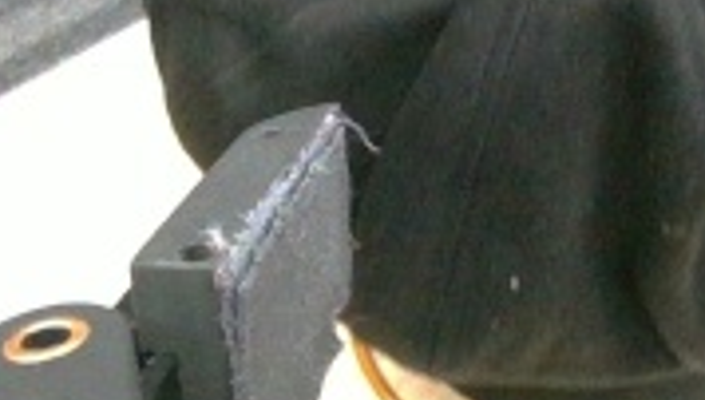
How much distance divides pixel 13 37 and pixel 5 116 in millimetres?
1068

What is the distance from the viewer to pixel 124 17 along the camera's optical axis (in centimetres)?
146.7

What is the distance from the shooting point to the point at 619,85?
0.542ft

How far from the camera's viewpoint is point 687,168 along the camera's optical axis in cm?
16.7

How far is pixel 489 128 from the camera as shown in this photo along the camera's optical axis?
176mm

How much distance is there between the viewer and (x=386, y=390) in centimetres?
36.0

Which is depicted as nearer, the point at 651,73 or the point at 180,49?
the point at 651,73

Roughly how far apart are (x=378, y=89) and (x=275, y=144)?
98 millimetres

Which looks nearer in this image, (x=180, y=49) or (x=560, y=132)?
(x=560, y=132)

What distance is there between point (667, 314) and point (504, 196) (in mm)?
54

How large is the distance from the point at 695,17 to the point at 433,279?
0.082m

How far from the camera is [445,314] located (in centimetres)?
20.2

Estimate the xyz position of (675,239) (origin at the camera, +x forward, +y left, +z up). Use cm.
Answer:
(17.9, -7.0, -0.9)

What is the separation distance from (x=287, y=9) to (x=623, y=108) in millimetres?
79

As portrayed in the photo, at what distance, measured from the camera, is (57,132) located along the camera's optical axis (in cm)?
45.5

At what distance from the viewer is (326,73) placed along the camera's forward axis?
0.636 ft

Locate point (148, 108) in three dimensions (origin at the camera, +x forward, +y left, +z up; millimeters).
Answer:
(460, 100, 47)

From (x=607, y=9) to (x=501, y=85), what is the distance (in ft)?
0.088

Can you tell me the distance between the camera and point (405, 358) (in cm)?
22.1

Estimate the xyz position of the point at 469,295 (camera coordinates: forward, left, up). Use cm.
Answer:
(19.5, -2.7, -2.1)

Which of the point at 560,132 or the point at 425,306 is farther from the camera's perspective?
the point at 425,306
